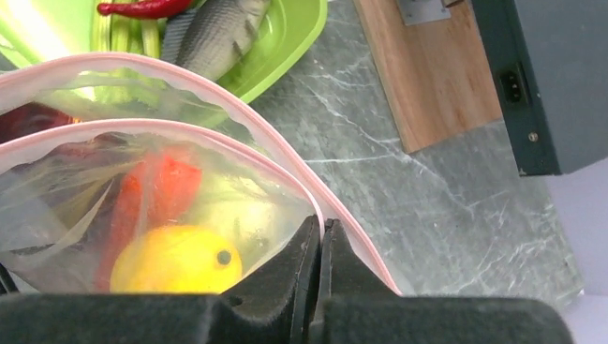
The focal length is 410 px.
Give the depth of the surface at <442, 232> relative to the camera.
about 555 mm
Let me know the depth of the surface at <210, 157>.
about 170 mm
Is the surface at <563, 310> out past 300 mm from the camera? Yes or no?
yes
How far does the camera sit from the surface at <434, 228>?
about 550 mm
